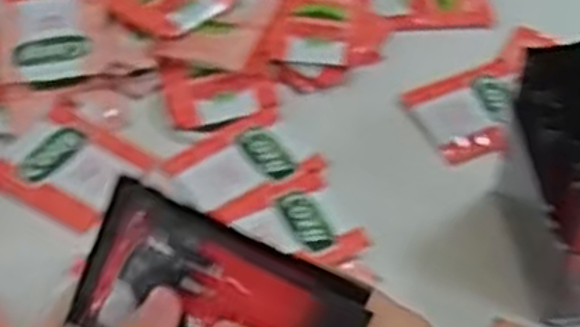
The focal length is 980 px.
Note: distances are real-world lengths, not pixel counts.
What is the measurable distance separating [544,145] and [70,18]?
32.4 centimetres

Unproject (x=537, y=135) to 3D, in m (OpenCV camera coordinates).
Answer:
(0.116, -0.014, 0.453)

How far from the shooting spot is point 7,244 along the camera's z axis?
53.3cm

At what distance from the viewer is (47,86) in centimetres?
60.8

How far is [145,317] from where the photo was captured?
1.171ft

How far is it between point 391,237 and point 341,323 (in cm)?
17.3

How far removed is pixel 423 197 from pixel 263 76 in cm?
13.4

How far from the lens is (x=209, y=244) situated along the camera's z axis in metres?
0.36

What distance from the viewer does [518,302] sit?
1.633 ft

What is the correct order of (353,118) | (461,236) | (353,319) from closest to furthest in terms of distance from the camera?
(353,319), (461,236), (353,118)

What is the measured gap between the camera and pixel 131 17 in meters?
0.64

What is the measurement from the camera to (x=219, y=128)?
58.3cm

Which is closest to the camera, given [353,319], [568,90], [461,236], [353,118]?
[353,319]

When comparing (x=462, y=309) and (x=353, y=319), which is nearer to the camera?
(x=353, y=319)

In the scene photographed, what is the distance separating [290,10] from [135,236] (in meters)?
0.31

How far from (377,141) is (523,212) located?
0.10 metres

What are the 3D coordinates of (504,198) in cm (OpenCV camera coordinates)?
(12.2, 2.0, 54.6)

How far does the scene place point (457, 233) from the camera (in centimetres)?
53.0

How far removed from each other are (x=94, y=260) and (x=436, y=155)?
255 millimetres

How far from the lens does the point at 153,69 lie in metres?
0.62

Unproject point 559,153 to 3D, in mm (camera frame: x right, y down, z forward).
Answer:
(125, -5, 443)

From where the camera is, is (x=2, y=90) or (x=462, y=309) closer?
(x=462, y=309)

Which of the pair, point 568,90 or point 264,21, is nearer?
point 568,90
